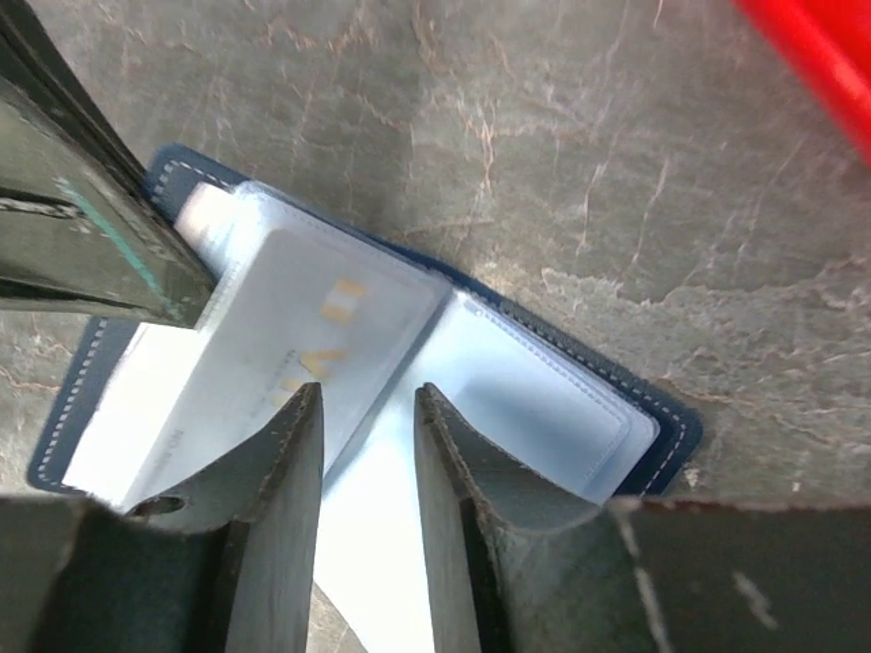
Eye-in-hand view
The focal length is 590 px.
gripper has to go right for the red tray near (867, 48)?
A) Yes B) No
A

